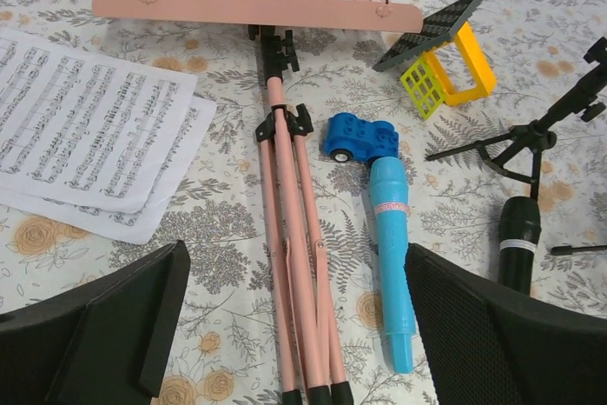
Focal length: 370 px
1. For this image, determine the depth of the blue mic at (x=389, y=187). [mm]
428 mm.
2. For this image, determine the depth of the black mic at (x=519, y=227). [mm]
429 mm.
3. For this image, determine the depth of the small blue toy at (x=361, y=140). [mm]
454 mm.
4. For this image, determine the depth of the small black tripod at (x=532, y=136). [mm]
426 mm.
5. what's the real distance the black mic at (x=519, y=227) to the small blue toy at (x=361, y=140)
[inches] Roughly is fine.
8 in.
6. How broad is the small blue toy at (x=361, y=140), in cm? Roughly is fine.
5 cm.
